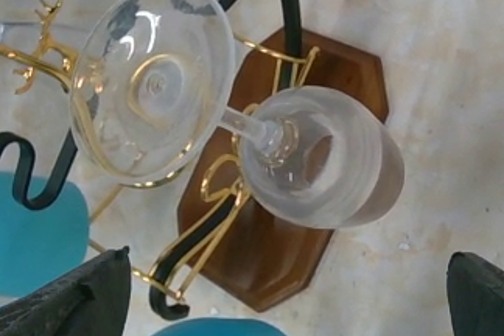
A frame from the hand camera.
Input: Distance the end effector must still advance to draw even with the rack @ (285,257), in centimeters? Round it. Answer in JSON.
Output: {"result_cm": 17}
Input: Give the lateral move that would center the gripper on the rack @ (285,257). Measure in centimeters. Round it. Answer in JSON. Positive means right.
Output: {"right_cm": -1}
